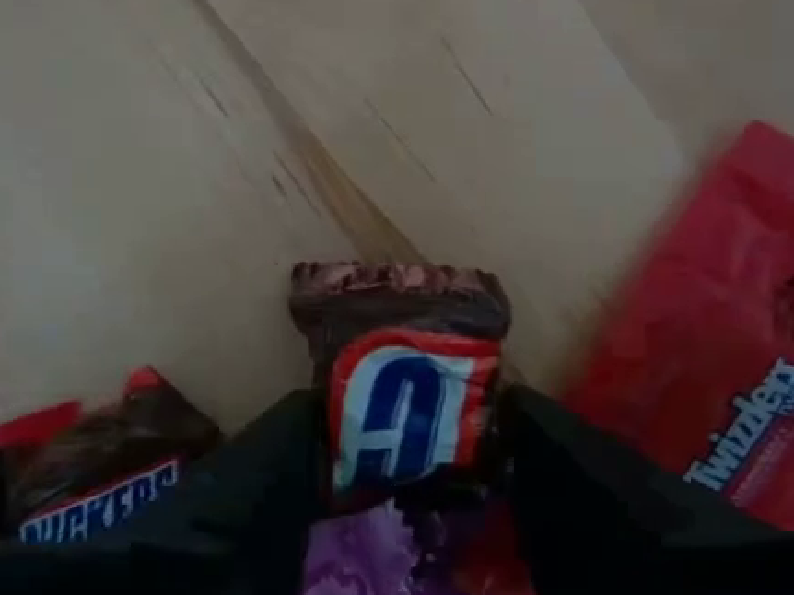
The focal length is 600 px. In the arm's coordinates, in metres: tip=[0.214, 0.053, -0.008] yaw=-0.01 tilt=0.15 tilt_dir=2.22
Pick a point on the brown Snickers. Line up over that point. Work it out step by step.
Brown Snickers: at (81, 478)
Where the gripper would land: (400, 408)
Error right in the picture: about -0.056 m
Error up in the picture: about -0.011 m
Picture right, in the arm's axes = (cos(yaw), sin(yaw)) = (cos(-0.01), sin(-0.01)) = (1.000, -0.010)
Picture up, in the arm's axes = (-sin(yaw), cos(yaw)) = (0.010, 1.000)
Move = error right * picture right + error up * picture up = -0.056 * (1.000, -0.010) + (-0.011) * (0.010, 1.000) = (-0.056, -0.010) m
New position = tip + move = (0.214, 0.053) + (-0.056, -0.010) = (0.158, 0.043) m
Length of the move = sqrt((-0.056)^2 + (-0.010)^2) = 0.057 m
Lined up before the move (within 0.02 m)? 0.057 >= 0.02, so no
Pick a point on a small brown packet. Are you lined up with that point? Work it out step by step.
Small brown packet: at (404, 385)
Where the gripper would land: (400, 408)
Error right in the picture: about 0.000 m
Error up in the picture: about 0.010 m
Picture right, in the arm's axes = (cos(yaw), sin(yaw)) = (cos(-0.01), sin(-0.01)) = (1.000, -0.010)
Picture up, in the arm's axes = (-sin(yaw), cos(yaw)) = (0.010, 1.000)
Move = error right * picture right + error up * picture up = 0.000 * (1.000, -0.010) + 0.010 * (0.010, 1.000) = (0.000, 0.010) m
New position = tip + move = (0.214, 0.053) + (0.000, 0.010) = (0.214, 0.063) m
Length of the move = sqrt(0.000^2 + 0.010^2) = 0.010 m
Lined up (within 0.02 m)? 0.010 < 0.02, so yes
